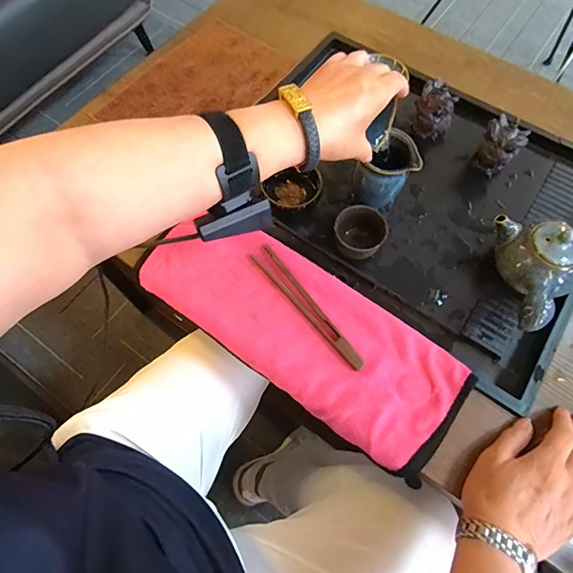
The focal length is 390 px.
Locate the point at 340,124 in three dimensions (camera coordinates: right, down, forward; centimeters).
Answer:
(4.7, -14.2, 34.3)

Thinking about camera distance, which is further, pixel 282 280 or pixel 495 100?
pixel 495 100

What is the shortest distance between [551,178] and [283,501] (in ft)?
2.116

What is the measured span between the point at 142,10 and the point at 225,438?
1.296 m

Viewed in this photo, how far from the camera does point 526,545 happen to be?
331 mm

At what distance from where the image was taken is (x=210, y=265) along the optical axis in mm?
463

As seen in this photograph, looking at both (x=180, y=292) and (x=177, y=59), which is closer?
(x=180, y=292)

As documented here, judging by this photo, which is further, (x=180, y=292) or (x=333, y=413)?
(x=180, y=292)

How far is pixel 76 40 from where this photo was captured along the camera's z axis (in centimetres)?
107.0

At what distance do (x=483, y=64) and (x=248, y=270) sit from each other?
50.6cm

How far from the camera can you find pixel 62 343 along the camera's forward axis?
962 millimetres

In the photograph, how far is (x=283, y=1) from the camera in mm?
675

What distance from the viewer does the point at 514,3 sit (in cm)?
152.2

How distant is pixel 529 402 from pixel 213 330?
1.125 feet

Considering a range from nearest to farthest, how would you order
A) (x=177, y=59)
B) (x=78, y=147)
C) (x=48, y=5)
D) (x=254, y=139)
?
1. (x=78, y=147)
2. (x=254, y=139)
3. (x=177, y=59)
4. (x=48, y=5)

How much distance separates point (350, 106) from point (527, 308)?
0.859 feet

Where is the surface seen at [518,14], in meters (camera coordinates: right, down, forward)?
(0.889, -1.041, 1.497)

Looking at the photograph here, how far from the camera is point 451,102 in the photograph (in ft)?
1.650

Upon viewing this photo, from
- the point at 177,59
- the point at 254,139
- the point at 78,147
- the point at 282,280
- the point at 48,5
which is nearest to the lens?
the point at 78,147

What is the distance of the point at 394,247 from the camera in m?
0.493

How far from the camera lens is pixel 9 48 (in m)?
0.949

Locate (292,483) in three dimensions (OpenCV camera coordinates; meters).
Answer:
(0.011, 0.338, 0.671)

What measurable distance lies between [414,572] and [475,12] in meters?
1.838
